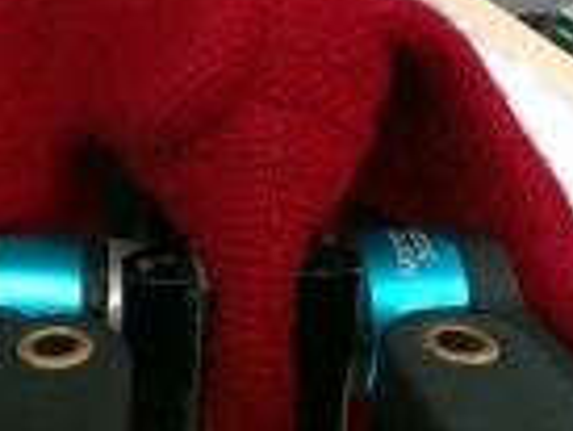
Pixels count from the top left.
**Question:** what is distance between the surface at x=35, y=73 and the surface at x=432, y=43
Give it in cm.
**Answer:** 4.0 cm

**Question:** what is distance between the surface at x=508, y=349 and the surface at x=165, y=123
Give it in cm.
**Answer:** 3.4 cm

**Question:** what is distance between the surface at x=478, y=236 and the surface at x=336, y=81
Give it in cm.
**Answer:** 2.0 cm

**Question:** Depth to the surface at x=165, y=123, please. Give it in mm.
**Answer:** 81 mm

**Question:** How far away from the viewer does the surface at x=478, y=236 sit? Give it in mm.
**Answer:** 91 mm

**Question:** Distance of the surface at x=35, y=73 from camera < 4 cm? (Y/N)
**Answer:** N

